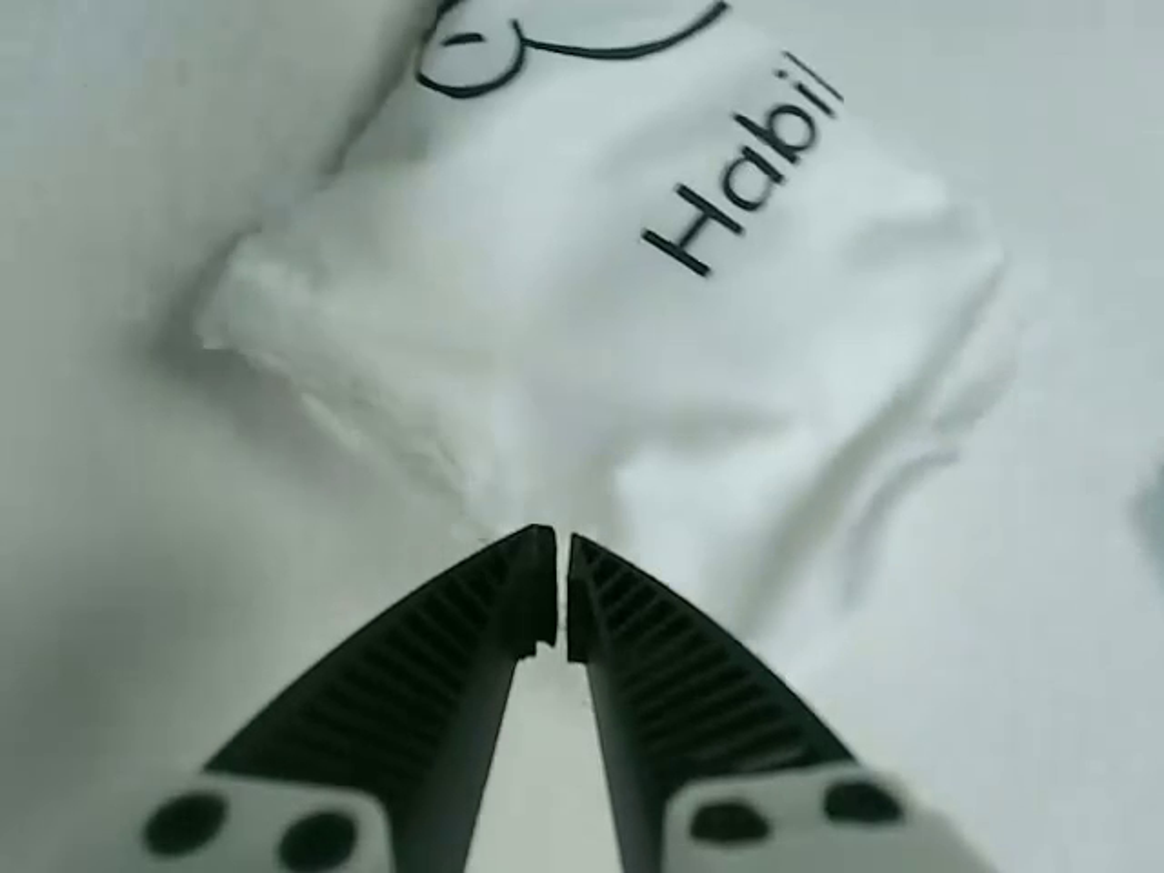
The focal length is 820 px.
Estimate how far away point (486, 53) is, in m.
0.208
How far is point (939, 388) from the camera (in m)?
0.229
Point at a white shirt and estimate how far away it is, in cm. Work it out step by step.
Position in the image: (692, 364)
Edge pixels: (376, 109), (900, 495)
Size in pixels = sqrt((900 - 376)^2 + (495 - 109)^2) = 651 px
Real size ≈ 17.3 cm
Depth = focal length * real size / size in pixels = 820 * 17.3 / 651 = 21.8 cm
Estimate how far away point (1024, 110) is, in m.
0.238
